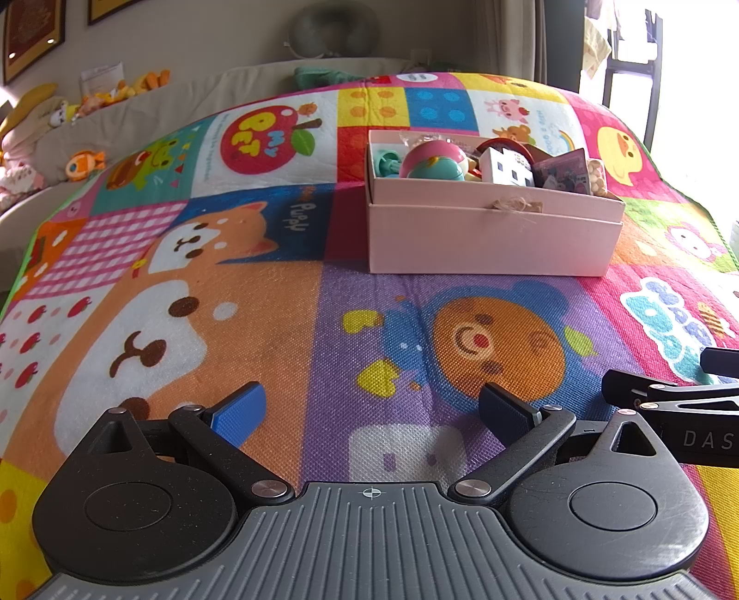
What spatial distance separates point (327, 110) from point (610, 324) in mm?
438

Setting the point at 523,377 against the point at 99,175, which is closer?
the point at 523,377

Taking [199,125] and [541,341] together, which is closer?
[541,341]

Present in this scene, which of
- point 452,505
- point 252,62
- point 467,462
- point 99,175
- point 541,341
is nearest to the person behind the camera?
point 452,505

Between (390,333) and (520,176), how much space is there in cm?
17.3

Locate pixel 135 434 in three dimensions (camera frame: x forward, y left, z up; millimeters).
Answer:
(70, 61, -34)

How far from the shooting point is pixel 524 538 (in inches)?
1.75

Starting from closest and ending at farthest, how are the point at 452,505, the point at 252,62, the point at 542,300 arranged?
the point at 452,505 → the point at 542,300 → the point at 252,62

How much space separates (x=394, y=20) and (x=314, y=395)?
1.38 meters

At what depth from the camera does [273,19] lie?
3.095 ft

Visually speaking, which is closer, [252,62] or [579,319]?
[579,319]

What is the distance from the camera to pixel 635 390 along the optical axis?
11.8cm

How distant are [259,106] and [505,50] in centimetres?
68.5

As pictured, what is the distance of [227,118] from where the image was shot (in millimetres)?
444

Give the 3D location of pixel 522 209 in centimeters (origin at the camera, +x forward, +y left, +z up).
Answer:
(20.9, -10.1, 6.4)

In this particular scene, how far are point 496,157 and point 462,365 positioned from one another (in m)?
0.17

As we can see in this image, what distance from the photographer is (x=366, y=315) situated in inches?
8.09

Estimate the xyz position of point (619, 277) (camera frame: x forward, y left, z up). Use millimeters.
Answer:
(248, -219, 24)

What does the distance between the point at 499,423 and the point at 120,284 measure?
0.31 m

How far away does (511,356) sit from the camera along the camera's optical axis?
0.18 meters

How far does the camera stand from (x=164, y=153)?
424mm

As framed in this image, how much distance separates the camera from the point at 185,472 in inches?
2.38

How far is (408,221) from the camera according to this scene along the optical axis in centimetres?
21.5
